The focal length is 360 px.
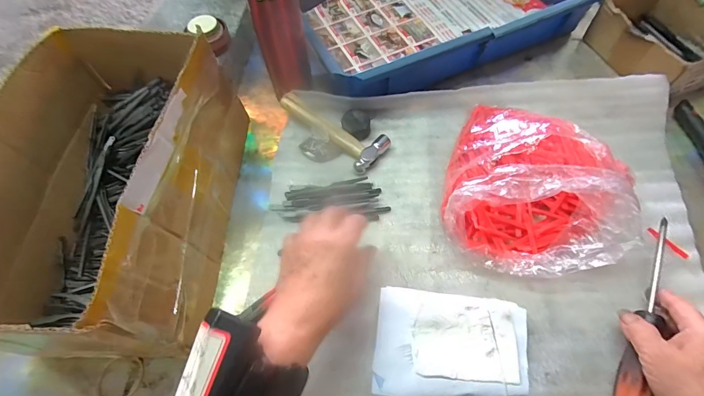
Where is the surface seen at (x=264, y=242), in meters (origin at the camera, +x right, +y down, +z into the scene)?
(-0.102, 0.052, 0.420)

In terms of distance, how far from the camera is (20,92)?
1.203 ft

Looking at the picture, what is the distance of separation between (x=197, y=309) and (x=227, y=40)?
37.6cm

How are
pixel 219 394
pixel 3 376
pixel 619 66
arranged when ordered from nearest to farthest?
pixel 219 394, pixel 3 376, pixel 619 66

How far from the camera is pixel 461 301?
340 millimetres

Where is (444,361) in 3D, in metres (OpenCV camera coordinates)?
(0.080, 0.142, 0.314)

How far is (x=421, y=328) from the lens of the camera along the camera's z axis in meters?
0.33

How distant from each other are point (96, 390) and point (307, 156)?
0.33 metres

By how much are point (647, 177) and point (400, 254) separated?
0.33 m

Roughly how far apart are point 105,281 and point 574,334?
415mm

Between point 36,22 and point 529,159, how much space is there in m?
1.97

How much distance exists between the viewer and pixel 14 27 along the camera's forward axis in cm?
158.5

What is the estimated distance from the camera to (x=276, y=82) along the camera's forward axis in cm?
50.4

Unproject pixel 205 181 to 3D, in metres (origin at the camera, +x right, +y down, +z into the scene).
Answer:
(-0.154, -0.018, 0.381)

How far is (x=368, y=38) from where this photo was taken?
23.12 inches

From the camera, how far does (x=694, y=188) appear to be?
0.44 meters

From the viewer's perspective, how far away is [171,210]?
13.11 inches

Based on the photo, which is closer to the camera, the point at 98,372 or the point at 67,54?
the point at 98,372

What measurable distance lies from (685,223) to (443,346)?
0.32 meters

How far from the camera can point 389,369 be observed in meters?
0.31

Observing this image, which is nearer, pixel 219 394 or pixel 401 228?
pixel 219 394

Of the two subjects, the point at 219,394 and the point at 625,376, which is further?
the point at 625,376

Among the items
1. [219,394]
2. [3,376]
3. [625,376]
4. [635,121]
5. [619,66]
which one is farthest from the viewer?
[619,66]
